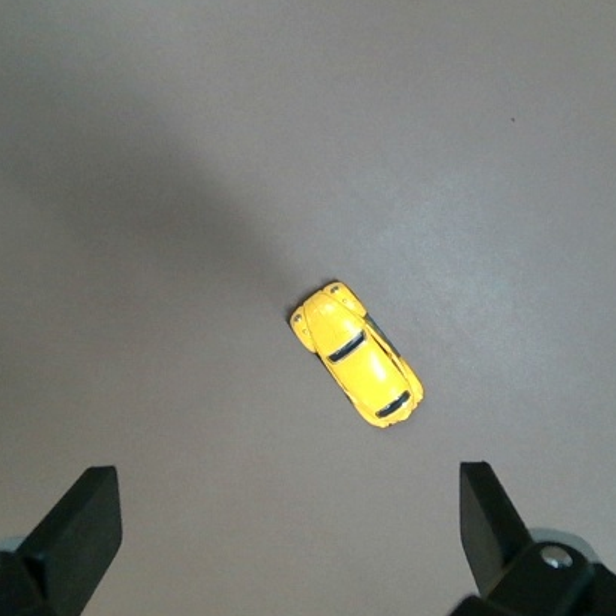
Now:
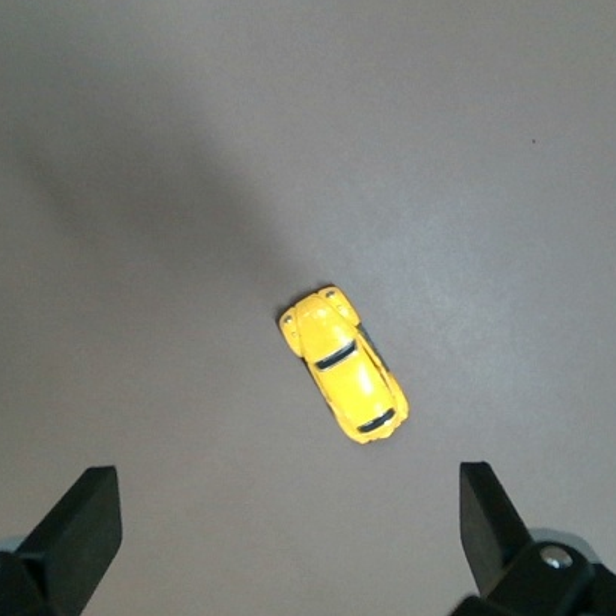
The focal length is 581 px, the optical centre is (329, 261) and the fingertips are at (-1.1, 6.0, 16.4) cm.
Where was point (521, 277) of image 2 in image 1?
[517, 251]
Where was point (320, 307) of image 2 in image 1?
[327, 302]
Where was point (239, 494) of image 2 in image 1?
[268, 485]
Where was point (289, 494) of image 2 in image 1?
[317, 482]
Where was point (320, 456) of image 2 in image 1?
[343, 443]
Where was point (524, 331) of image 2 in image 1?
[526, 302]
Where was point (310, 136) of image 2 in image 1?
[297, 140]
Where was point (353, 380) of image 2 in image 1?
[366, 368]
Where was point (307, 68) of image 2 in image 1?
[286, 75]
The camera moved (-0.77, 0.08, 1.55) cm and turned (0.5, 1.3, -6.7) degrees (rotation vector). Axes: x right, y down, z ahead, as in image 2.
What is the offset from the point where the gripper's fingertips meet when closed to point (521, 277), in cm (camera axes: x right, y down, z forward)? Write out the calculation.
Match in image 1: (517, 251)
Lens distortion: small
Corrected for the turn = (517, 251) rotated by (-0.5, -1.3, 6.7) degrees = (502, 277)
Disparity in x = 502 - 521 = -19 px
Pixels from centre = 502 - 329 = 173 px
Depth = (focal length * move right - pixels from centre * move ahead) / disparity = (581 * (-0.77) - 173 * 1.55) / (-19) = (-447.37 - 268.15) / (-19) = -715.52 / (-19) = 37.7 cm
Right of the camera = (x - centre x) * depth / focal length = (521 - 329) * 37.7 / 581 = 12.5 cm
Down from the camera = (y - centre y) * depth / focal length = (277 - 261) * 37.7 / 581 = 1.0 cm
Offset = (right, down, depth) - fingertips = (12.5, 1.0, 37.7) - (-1.1, 6.0, 16.4) = (13.6, -5.0, 21.3) cm
Is that point where the fingertips would close? no
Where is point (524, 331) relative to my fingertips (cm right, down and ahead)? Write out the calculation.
Match in image 1: (526, 302)
Lens distortion: small
Corrected for the turn = (526, 302) rotated by (-0.5, -1.3, 6.7) degrees = (505, 329)
Disparity in x = 505 - 524 = -19 px
Pixels from centre = 505 - 329 = 176 px
Depth = (focal length * move right - pixels from centre * move ahead) / disparity = (581 * (-0.77) - 176 * 1.55) / (-19) = (-447.37 - 272.8) / (-19) = -720.17 / (-19) = 37.9 cm
Right of the camera = (x - centre x) * depth / focal length = (524 - 329) * 37.9 / 581 = 12.7 cm
Down from the camera = (y - centre y) * depth / focal length = (331 - 261) * 37.9 / 581 = 4.6 cm
Offset = (right, down, depth) - fingertips = (12.7, 4.6, 37.9) - (-1.1, 6.0, 16.4) = (13.8, -1.4, 21.5) cm
Is that point where the fingertips would close? no
